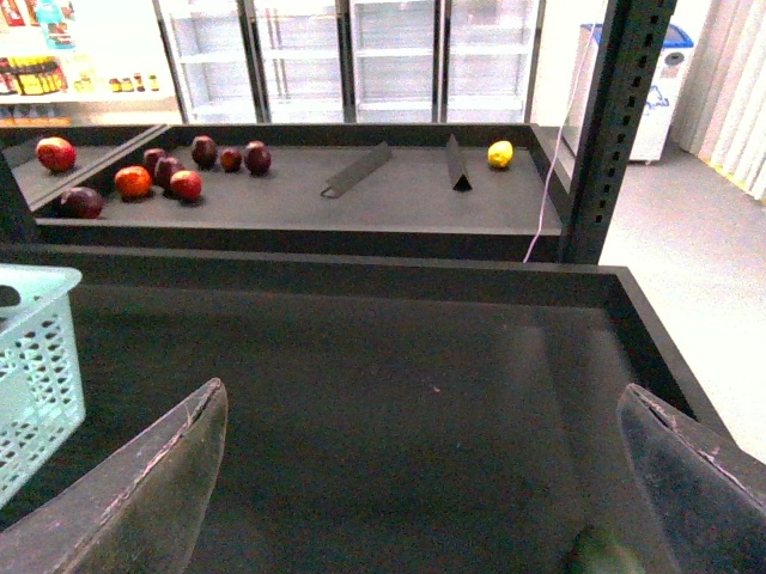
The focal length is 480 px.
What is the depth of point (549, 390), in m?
0.641
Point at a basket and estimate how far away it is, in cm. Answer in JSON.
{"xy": [41, 385], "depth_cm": 49.6}
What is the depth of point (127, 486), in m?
0.068
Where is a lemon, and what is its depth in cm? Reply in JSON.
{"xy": [500, 150], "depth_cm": 130.4}
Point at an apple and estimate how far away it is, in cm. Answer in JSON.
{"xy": [56, 154], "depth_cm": 138.5}
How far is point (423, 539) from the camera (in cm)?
47.1
